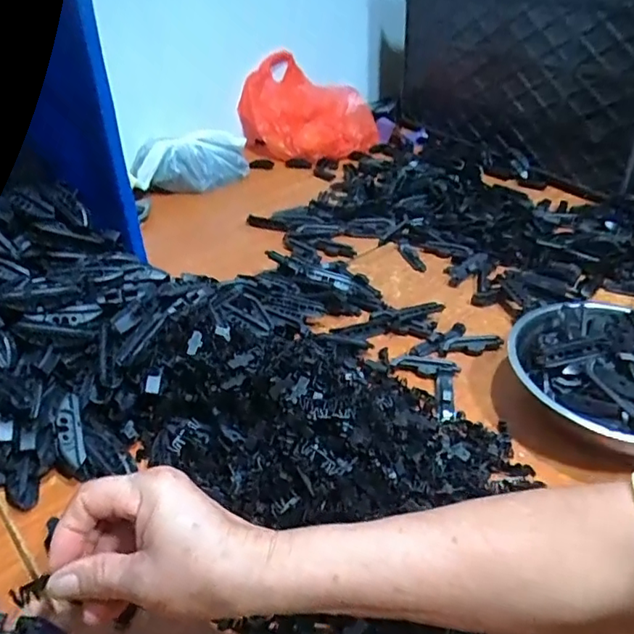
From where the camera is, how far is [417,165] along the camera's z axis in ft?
3.31

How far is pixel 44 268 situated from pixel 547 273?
0.62 m

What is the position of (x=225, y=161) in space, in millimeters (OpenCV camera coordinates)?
(-174, -297, 1068)

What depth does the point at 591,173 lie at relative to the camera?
101.5cm

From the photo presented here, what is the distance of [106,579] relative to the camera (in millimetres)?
299

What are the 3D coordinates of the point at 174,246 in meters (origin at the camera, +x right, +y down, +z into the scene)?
(-0.239, -0.119, 0.939)

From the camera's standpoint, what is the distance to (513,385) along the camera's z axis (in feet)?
1.87

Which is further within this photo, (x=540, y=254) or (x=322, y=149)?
(x=322, y=149)

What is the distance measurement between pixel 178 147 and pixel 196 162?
40 mm

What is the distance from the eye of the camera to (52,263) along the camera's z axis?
1.898 ft

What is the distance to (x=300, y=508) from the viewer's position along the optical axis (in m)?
0.43

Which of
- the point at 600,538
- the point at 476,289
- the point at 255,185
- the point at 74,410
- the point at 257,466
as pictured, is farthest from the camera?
the point at 255,185

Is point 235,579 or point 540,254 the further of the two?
point 540,254

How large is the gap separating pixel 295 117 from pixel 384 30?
303 mm

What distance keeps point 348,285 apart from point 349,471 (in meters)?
0.32

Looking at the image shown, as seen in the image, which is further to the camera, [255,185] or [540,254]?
[255,185]

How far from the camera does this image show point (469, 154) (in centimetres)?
117.8

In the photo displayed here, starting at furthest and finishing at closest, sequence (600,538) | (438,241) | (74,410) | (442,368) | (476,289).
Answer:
1. (438,241)
2. (476,289)
3. (442,368)
4. (74,410)
5. (600,538)

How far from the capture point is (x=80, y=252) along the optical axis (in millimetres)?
592

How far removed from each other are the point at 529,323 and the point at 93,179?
49.2 centimetres

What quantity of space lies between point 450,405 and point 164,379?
277 millimetres

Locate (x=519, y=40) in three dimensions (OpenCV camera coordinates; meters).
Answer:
(0.370, -0.506, 1.025)

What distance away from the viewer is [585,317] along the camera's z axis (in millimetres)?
600
